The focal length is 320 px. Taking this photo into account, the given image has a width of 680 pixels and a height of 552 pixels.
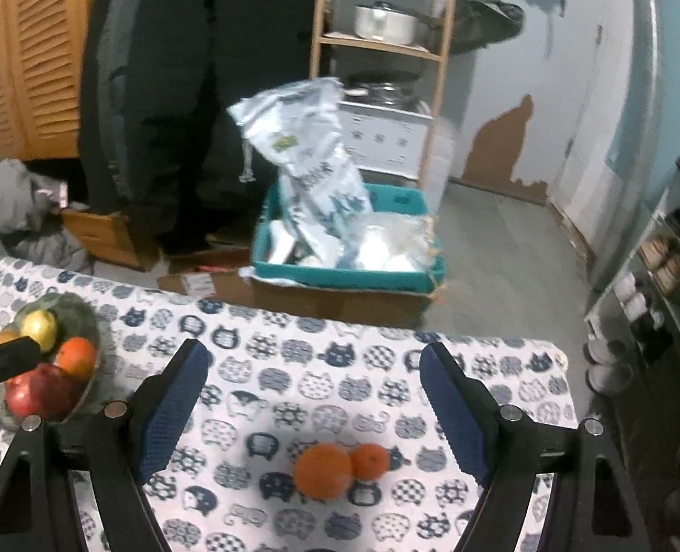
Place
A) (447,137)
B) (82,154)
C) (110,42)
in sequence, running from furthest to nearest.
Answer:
(447,137) > (82,154) > (110,42)

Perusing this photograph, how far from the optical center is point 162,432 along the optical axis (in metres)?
0.072

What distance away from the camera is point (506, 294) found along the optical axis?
1083mm

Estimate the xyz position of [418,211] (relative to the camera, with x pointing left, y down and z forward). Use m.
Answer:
(-0.186, -0.148, 0.732)

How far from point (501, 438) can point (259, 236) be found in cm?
56.7

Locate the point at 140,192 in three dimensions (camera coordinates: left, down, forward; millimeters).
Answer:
(401, -167, 548)

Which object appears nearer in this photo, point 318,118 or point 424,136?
point 318,118

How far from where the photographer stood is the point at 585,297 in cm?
111.3

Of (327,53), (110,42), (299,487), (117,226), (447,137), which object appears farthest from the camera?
(447,137)

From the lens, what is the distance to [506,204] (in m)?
1.549

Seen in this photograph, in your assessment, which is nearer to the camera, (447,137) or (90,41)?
(90,41)

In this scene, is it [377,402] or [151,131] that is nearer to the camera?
[377,402]

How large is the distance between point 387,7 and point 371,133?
0.322 metres

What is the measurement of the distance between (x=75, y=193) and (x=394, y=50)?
1.109 metres

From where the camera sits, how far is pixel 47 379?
0.246m

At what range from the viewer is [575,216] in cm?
140.2

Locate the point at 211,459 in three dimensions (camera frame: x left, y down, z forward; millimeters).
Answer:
(140, 209, 300)

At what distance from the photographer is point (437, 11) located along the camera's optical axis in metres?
0.671

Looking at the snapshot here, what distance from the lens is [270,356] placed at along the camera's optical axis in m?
0.403

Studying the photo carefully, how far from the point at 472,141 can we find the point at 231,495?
1.687 metres

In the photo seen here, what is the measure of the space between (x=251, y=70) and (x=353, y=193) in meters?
0.333

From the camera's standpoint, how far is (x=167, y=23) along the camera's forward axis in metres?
0.378

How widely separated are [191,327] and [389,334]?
270 mm
